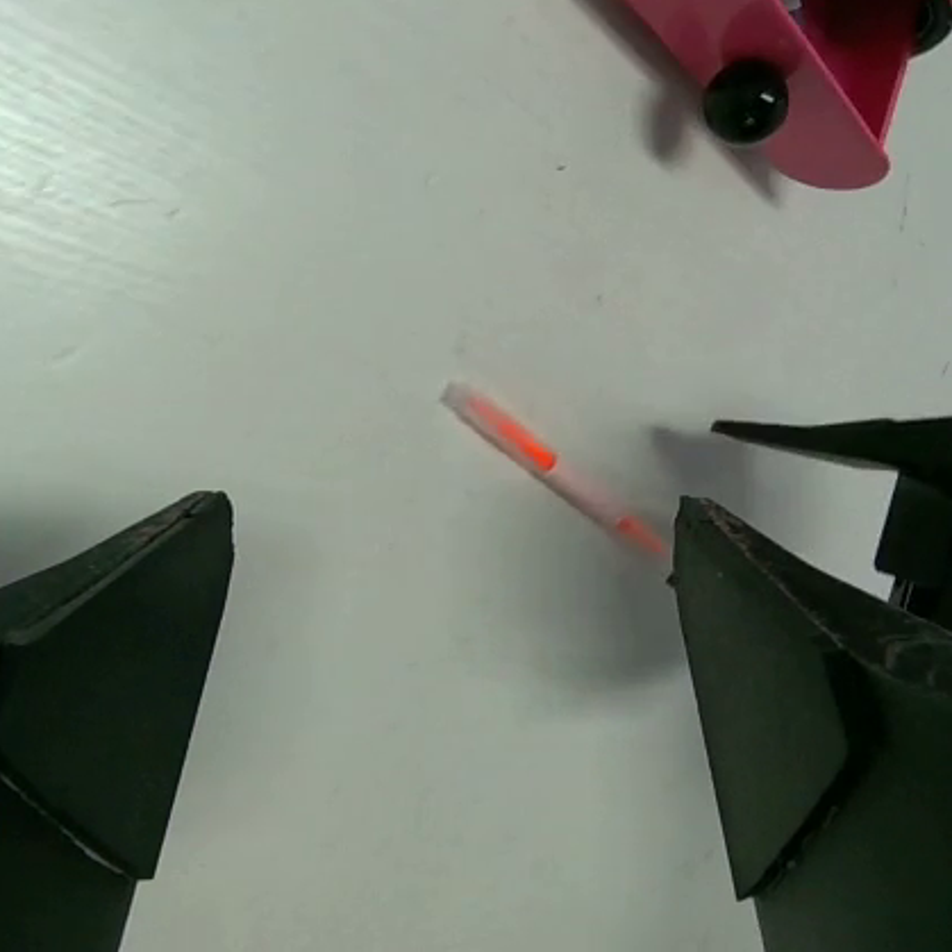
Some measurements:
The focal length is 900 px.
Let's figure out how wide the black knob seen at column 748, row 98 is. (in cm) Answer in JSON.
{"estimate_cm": 3.0}
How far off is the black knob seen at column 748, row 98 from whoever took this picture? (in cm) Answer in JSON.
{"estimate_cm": 31.9}
